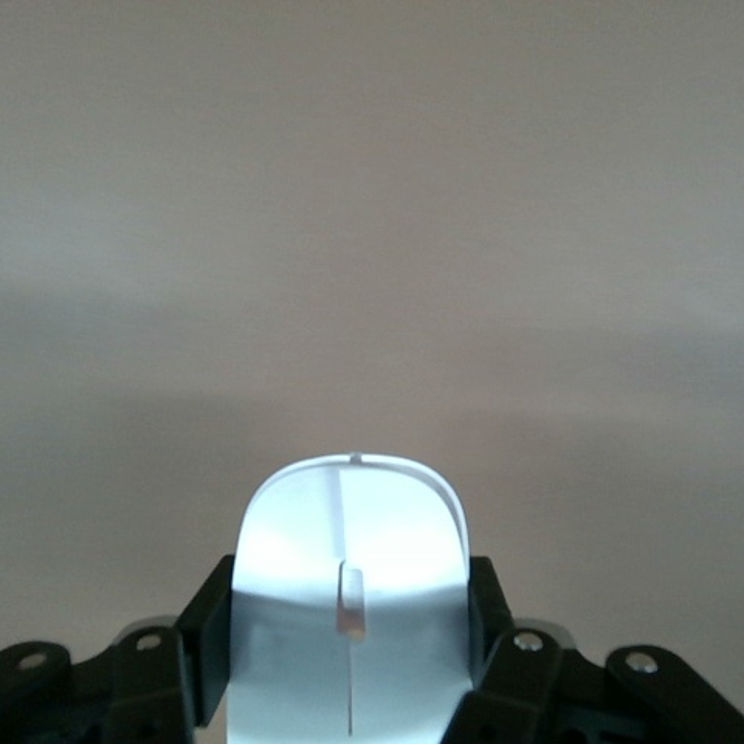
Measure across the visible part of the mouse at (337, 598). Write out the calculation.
Actual span ≈ 5.4 cm
Opposite edges: (233, 598), (467, 598)
Span in pixels = 467 − 233 = 234 px
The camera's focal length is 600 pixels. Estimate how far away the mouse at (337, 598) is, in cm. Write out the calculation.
Depth = focal length × actual span / span in pixels = 600 × 5.4 / 234 = 13.8 cm
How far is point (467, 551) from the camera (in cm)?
14.4
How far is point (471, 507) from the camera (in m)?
0.30
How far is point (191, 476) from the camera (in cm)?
30.0
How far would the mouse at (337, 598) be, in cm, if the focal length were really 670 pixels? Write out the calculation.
Depth = focal length × actual span / span in pixels = 670 × 5.4 / 234 = 15.5 cm
